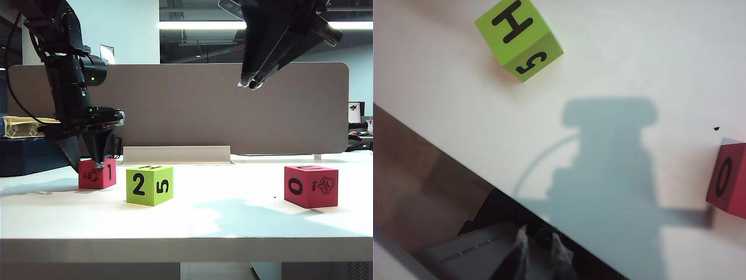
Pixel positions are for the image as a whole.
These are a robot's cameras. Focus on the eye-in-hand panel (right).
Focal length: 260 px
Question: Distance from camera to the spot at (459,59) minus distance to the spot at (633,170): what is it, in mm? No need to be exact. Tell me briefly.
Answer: About 48 mm further away.

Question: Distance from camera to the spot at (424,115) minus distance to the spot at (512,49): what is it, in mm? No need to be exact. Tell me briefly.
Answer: About 72 mm further away.

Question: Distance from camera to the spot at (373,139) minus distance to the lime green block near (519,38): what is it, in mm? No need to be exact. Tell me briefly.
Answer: About 1022 mm further away.

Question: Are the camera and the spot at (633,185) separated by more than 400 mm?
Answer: nope

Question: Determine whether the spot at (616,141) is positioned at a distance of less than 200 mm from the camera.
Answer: nope

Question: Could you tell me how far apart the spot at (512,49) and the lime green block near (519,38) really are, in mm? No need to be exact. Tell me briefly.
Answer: Roughly 11 mm in a straight line.

